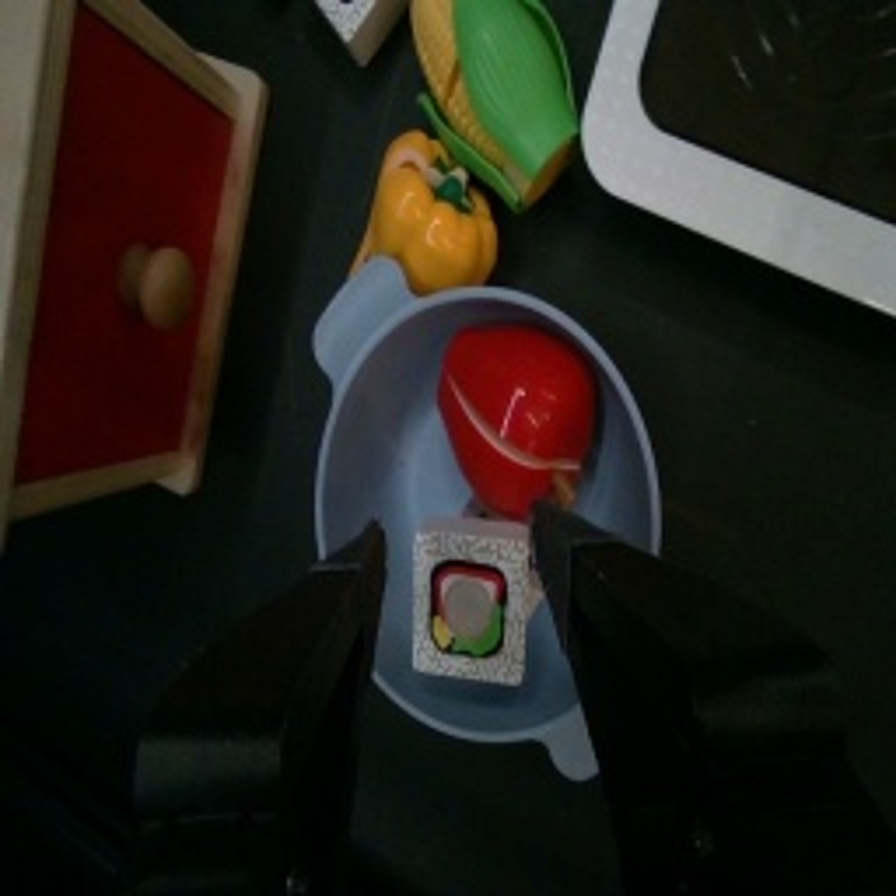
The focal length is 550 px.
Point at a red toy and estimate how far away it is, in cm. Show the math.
Location: (530, 397)
Opposite edges: (446, 423), (593, 423)
Size in the image = 593 - 446 = 147 px
Actual size ≈ 5.3 cm
Distance = focal length · actual size / size in the image = 550 · 5.3 / 147 = 19.8 cm
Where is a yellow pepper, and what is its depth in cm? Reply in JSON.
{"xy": [428, 222], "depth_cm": 20.9}
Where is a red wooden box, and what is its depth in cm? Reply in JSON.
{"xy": [127, 253], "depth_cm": 21.8}
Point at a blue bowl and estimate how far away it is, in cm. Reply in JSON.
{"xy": [390, 470], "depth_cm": 24.0}
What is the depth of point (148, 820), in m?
0.069
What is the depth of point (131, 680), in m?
0.315
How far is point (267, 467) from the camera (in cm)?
27.8
